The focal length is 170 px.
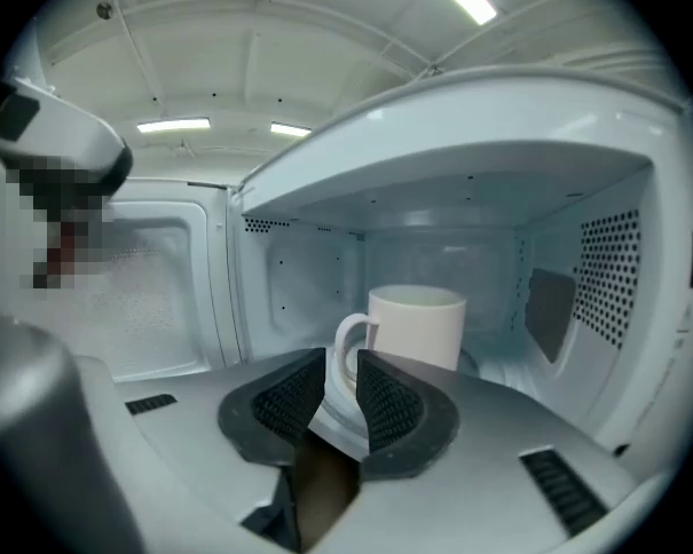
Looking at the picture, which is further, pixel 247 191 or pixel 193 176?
pixel 193 176

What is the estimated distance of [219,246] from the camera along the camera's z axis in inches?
6.15

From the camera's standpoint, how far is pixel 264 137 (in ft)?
8.733

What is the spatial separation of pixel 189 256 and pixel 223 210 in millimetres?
60

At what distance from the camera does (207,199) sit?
0.441 ft

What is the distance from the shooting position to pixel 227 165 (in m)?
2.831

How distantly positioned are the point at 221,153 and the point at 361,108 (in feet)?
14.845

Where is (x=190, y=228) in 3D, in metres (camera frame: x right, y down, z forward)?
(-0.149, -0.045, 0.128)

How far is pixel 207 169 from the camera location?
268.0 centimetres

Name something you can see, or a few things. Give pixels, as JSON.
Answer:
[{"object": "white cup", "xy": [416, 323]}]

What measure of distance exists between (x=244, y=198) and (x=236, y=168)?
166.57 inches

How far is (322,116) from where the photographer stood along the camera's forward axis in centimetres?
232.3

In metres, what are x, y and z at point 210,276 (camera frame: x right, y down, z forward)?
(-0.145, 0.001, 0.155)

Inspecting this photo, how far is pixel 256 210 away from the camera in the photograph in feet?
0.486

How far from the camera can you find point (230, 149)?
2555 millimetres

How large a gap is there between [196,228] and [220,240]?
2.8 cm
